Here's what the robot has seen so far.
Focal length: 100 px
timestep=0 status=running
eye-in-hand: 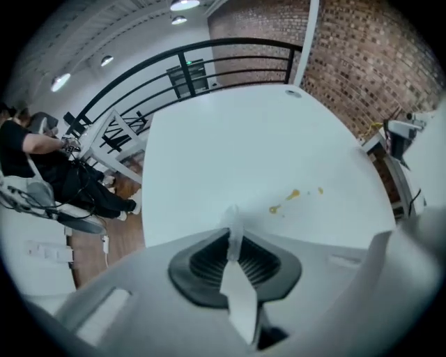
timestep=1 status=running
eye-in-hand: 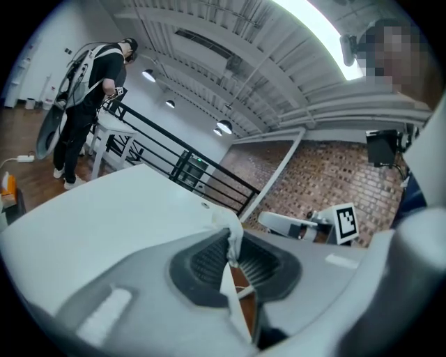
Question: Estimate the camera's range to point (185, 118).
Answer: 467.6 cm.

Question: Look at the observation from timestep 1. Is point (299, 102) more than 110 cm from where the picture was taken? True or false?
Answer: True.

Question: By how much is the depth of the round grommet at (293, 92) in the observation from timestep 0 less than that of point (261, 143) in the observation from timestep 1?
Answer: 290.6 cm.

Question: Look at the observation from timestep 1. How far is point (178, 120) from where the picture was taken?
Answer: 463.6 cm.

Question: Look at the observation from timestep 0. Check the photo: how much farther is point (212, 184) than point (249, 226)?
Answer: 2.7 cm.

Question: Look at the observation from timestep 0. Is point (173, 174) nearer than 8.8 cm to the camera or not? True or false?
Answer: False.

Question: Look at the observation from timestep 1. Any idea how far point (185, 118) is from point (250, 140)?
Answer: 345.5 cm.

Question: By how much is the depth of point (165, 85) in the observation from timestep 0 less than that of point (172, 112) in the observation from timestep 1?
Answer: 138.4 cm.

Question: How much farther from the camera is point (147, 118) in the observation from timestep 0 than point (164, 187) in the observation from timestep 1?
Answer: 308.4 cm.

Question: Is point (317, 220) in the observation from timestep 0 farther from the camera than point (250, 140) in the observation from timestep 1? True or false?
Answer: False.

